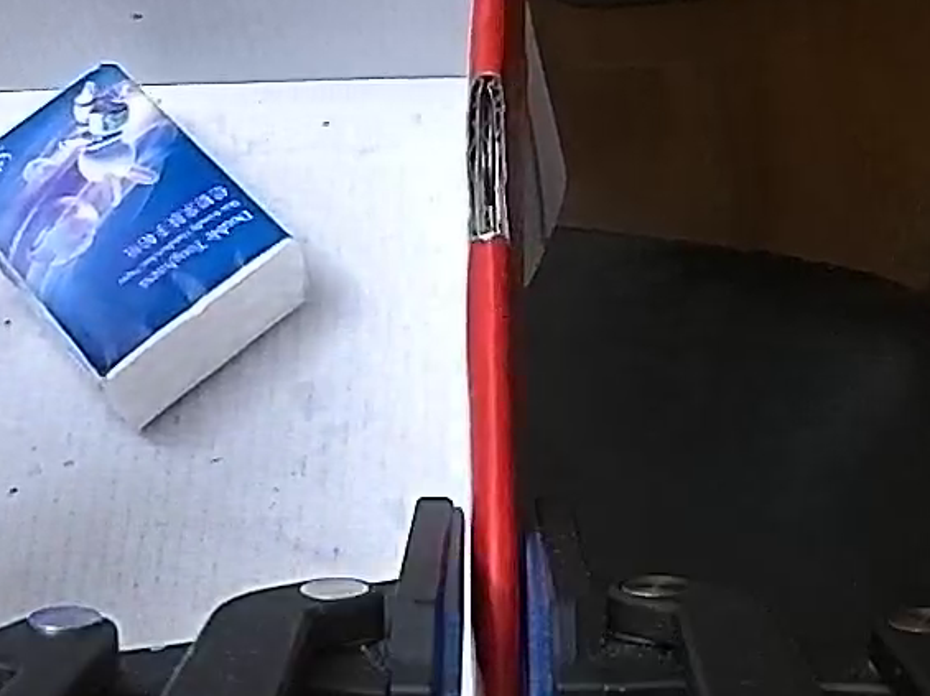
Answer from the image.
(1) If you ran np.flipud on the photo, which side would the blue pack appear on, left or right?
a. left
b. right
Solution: a
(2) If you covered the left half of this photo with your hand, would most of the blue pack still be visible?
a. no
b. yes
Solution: a
